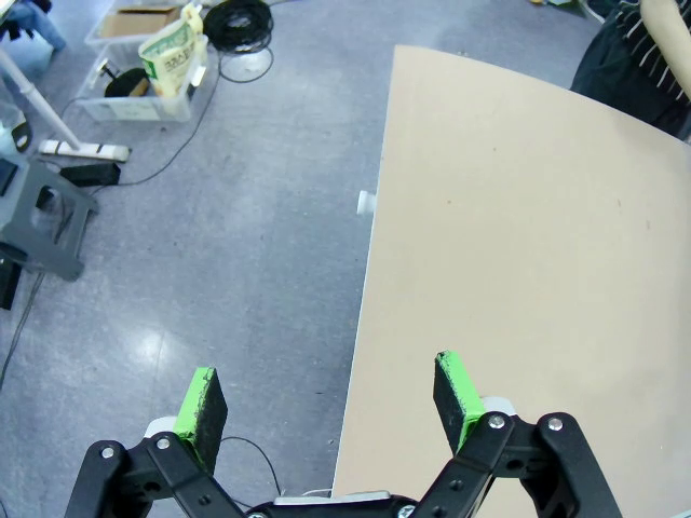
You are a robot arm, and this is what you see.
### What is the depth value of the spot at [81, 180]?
Estimated at 1354 mm.

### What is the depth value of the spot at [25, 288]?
Estimated at 1276 mm.

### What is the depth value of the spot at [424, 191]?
Estimated at 407 mm.

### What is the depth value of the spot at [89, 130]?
Estimated at 1474 mm.

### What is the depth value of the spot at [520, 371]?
Estimated at 359 mm.

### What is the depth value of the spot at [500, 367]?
Estimated at 360 mm.

